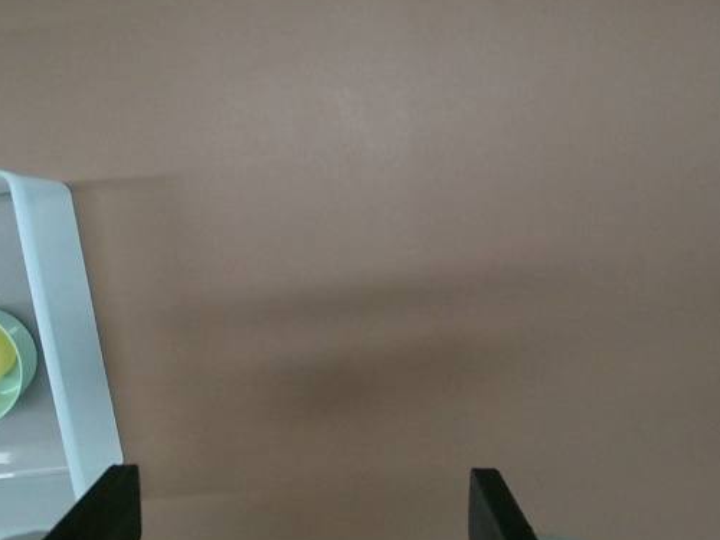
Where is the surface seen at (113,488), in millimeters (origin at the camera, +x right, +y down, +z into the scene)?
(-61, 54, 135)

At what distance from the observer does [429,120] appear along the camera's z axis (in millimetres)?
524

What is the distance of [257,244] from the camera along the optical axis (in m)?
0.547

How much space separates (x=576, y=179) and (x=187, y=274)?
388 mm

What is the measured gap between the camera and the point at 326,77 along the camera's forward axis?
0.518 meters

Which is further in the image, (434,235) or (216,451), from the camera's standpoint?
(216,451)

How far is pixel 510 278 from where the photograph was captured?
55.1 cm

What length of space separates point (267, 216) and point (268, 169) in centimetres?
4.6

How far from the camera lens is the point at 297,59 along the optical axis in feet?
1.690

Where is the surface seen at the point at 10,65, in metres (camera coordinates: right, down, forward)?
(-0.334, -0.196, 0.517)

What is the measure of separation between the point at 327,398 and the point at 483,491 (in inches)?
17.69

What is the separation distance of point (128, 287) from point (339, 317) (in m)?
0.215

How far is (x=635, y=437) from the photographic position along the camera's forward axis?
58.0 centimetres

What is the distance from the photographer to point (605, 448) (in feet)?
1.912

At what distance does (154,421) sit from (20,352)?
149 millimetres

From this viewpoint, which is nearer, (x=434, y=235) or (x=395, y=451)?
(x=434, y=235)

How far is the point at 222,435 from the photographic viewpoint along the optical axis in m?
0.585

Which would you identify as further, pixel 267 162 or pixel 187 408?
pixel 187 408

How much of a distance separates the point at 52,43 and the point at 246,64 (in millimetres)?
186

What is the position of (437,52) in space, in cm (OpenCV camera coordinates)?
(7.0, -20.0, 51.1)

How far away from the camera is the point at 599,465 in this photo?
1.923 feet
